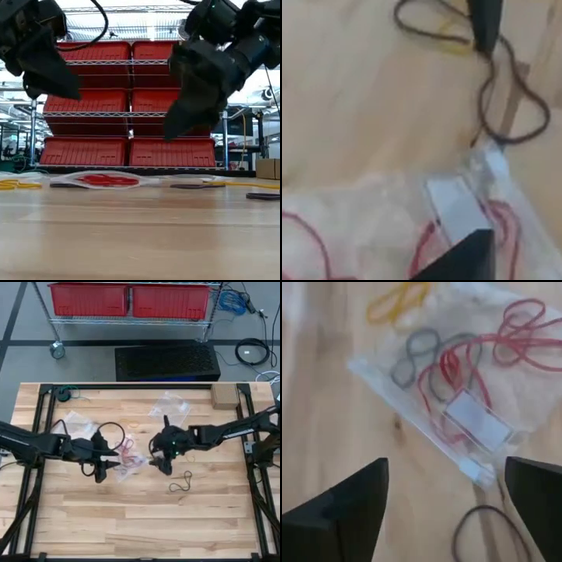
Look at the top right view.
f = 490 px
The distance between the lens and the point at (x=478, y=138) is twenty-nine centimetres.
The camera depth at the point at (x=299, y=271) is twenty-four centimetres.
Of the point at (x=474, y=14) and the point at (x=491, y=274), the one nearer the lens is the point at (x=491, y=274).
Checking the point at (x=406, y=244) against the point at (x=325, y=12), the one with less depth is the point at (x=406, y=244).
From the viewpoint of this photo, the point at (x=311, y=59) is thirty-two centimetres away.
The actual distance between the point at (x=474, y=14) and the point at (x=325, y=12) is close to fifteen centimetres.
The straight-line distance between the point at (x=491, y=274) and the point at (x=299, y=271) is sixteen centimetres.
